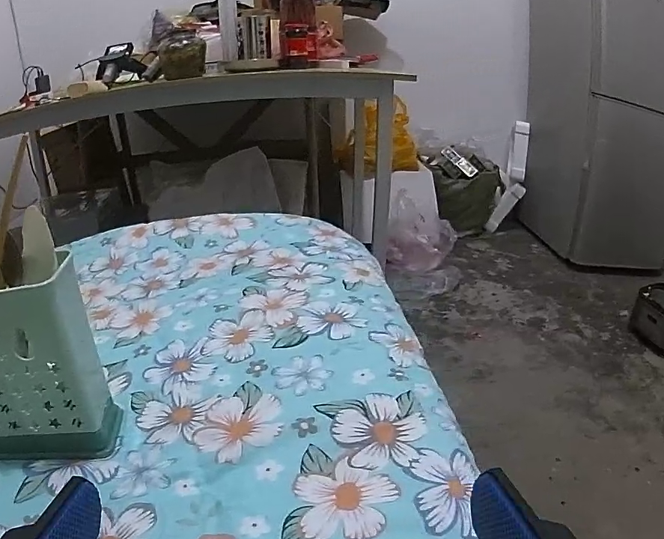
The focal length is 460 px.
1. In this picture, how far from the camera is point 239,195? Answer in a sentence.
In this image, the depth of point 239,195 is roughly 4.8 feet.
2. How far away from the viewer does point 468,165 sit? Answer in a sentence.
Point 468,165 has a depth from the camera of 6.2 feet.
3. Find the depth of point 123,292. Answer in a sentence.
The camera sees point 123,292 at a depth of 1.6 feet.
4. From the camera, how far is point 607,251? Answer in a sentence.
The estimated depth of point 607,251 from the camera is 5.8 feet.
5. Between point 248,446 and point 609,188, which is further from where the shot was taken? Answer in a sentence.
Of point 609,188 and point 248,446, the one with the larger depth is point 609,188.
6. Depth reading at point 138,117? Answer in a sentence.
The distance from the camera to point 138,117 is 6.2 feet.
7. How far is point 609,188 from point 123,292? Answer in a sentence.
A straight line from point 609,188 to point 123,292 would be 6.1 feet long.
